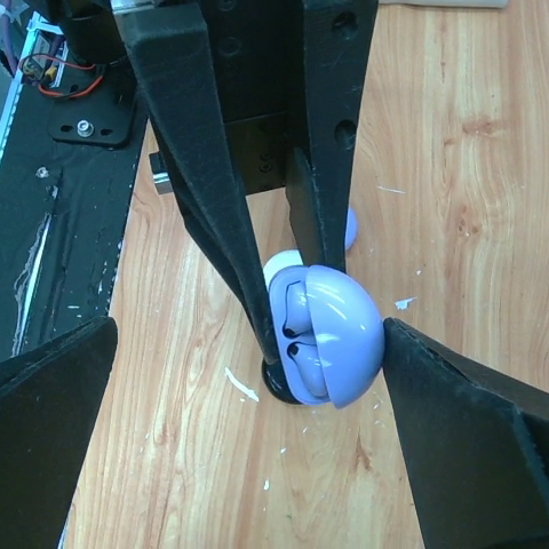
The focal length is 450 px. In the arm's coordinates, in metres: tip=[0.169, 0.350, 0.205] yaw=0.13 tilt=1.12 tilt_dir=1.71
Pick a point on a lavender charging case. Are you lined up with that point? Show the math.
Lavender charging case: at (328, 323)
Spot straight below the gripper: (258, 360)
Error right in the picture ≈ 0.026 m
Error up in the picture ≈ 0.001 m
Picture right, in the arm's axes = (cos(yaw), sin(yaw)) = (cos(0.13), sin(0.13)) = (0.992, 0.130)
Picture up, in the arm's axes = (-sin(yaw), cos(yaw)) = (-0.130, 0.992)
Move = error right × picture right + error up × picture up = 0.026 × (0.992, 0.130) + 0.001 × (-0.130, 0.992) = (0.026, 0.004) m
New position = tip + move = (0.169, 0.350) + (0.026, 0.004) = (0.195, 0.354) m
Distance to move = √(0.026² + 0.004²) = 0.026 m
Lined up (within 0.02 m)? 0.026 ≥ 0.02, so no
